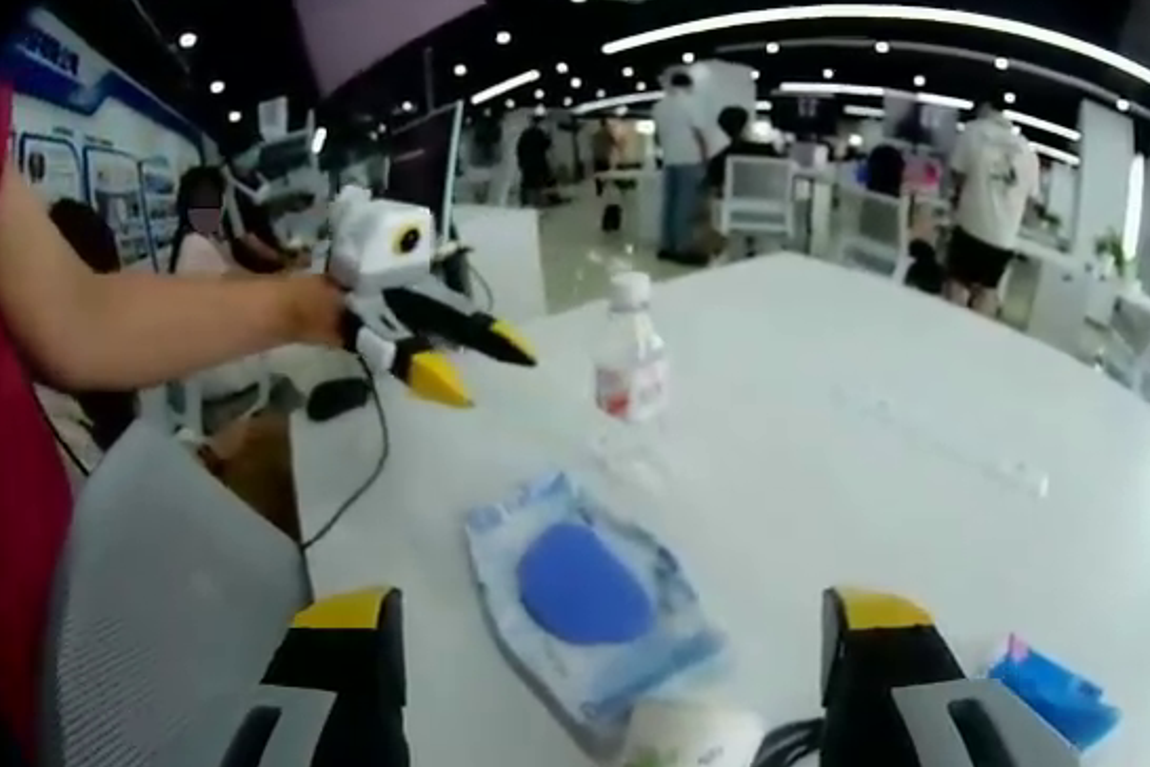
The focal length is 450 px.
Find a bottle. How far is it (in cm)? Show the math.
Pixel: (632, 357)
Endpoints: (597, 382), (667, 380)
Size in the image = sqrt((667 - 597)^2 + (382 - 380)^2) = 70 px
Real size: about 5.5 cm
Depth = focal length * real size / size in the image = 450 * 5.5 / 70 = 35.4 cm
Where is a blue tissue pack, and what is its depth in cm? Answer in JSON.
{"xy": [595, 618], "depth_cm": 26.3}
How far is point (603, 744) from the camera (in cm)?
19.6
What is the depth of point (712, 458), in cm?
41.2
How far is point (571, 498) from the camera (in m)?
0.36
